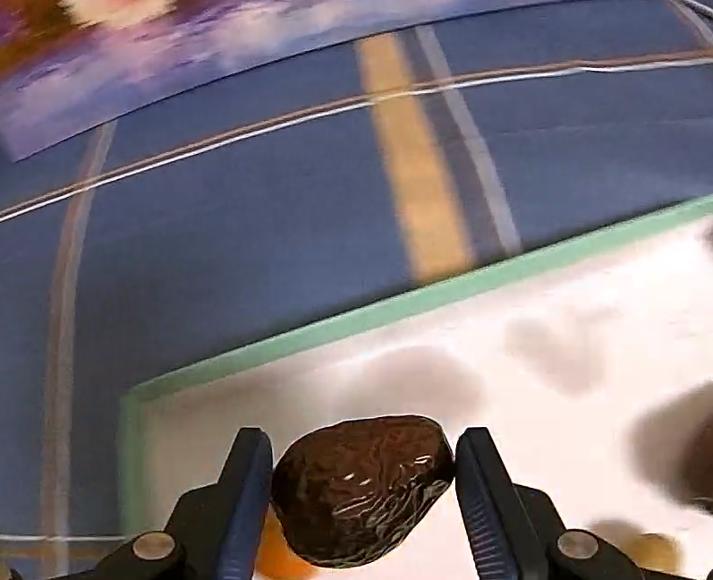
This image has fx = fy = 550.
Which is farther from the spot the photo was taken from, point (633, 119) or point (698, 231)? point (633, 119)
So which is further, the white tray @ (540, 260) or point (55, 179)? point (55, 179)
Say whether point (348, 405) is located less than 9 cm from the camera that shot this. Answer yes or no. No.
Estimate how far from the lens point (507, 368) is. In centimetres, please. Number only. 21.5
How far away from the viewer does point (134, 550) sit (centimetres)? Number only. 7.2
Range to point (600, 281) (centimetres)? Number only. 22.2
